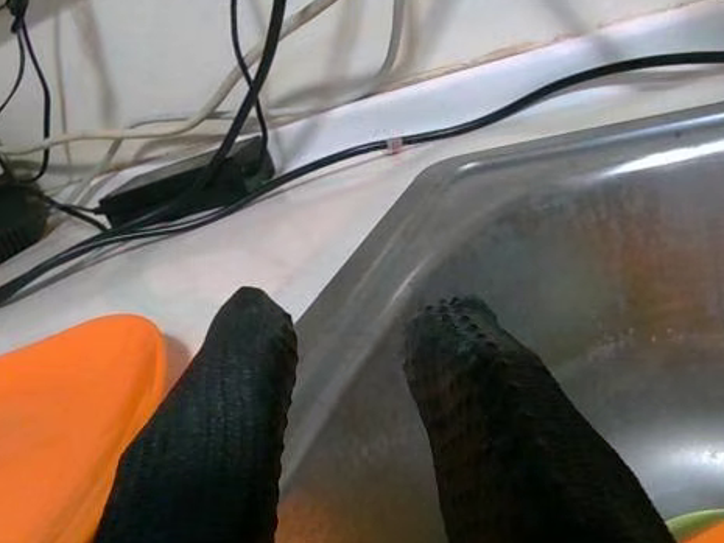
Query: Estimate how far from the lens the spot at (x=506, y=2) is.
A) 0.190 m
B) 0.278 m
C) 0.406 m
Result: C
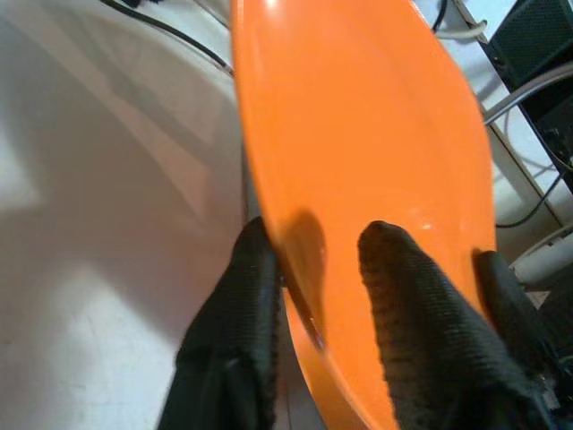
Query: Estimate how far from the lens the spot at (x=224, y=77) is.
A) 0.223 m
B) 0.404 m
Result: B
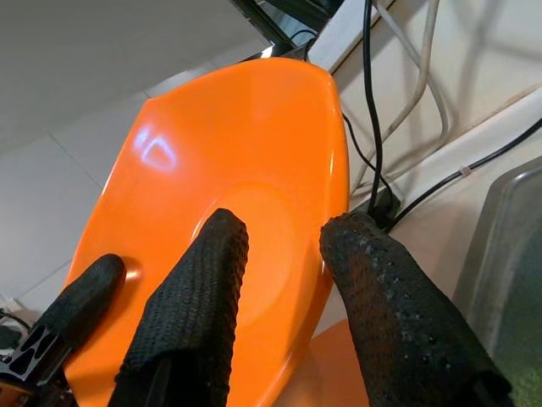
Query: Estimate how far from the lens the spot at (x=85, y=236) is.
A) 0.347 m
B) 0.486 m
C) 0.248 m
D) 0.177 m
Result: C
